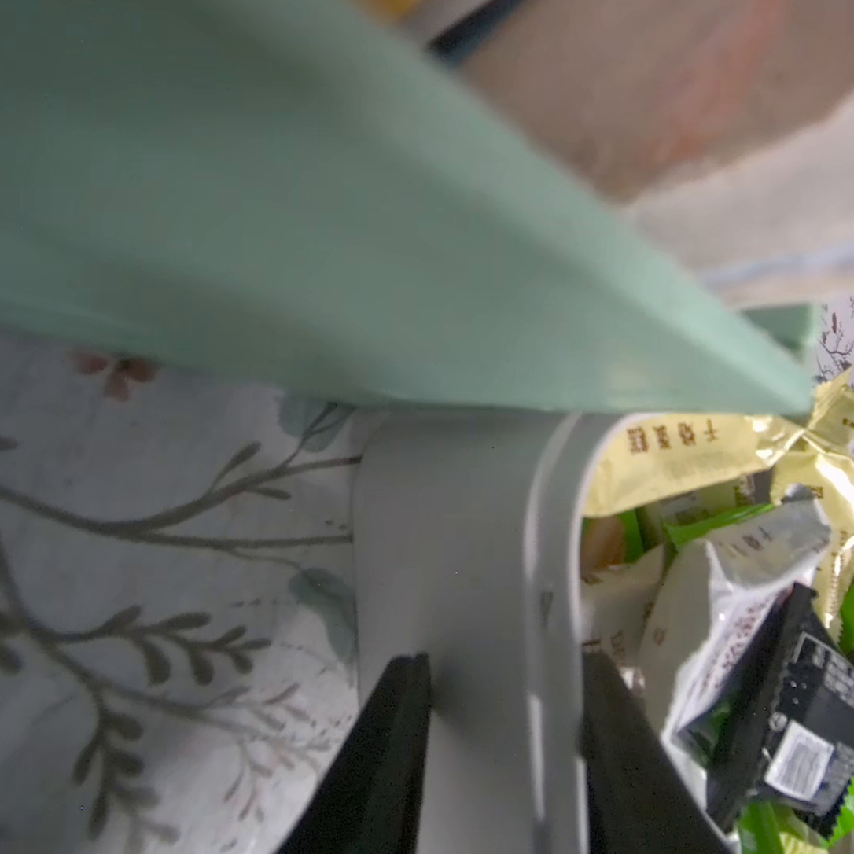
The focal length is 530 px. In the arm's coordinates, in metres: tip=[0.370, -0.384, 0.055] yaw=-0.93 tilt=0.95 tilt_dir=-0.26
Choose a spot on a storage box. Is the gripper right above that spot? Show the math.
Storage box: pixel (547, 563)
Going straight down, the gripper lands at: (385, 632)
Offset right in the image ≈ -0.005 m, after correcting for the viewing angle (in raw pixels, the point is right of the landing spot)
Offset up in the image ≈ 0.024 m
Image right, in the arm's axes = (cos(yaw), sin(yaw)) = (cos(-0.93), sin(-0.93)) = (0.598, -0.802)
Image up, in the arm's axes = (-sin(yaw), cos(yaw)) = (0.802, 0.598)
Move = offset right × image right + offset up × image up = -0.005 × (0.598, -0.802) + 0.024 × (0.802, 0.598) = (0.016, 0.018) m
Target = tip + move = (0.370, -0.384) + (0.016, 0.018) = (0.386, -0.366) m
Distance to move = √(0.016² + 0.018²) = 0.024 m
Lined up (within 0.02 m)? 0.024 ≥ 0.02, so no
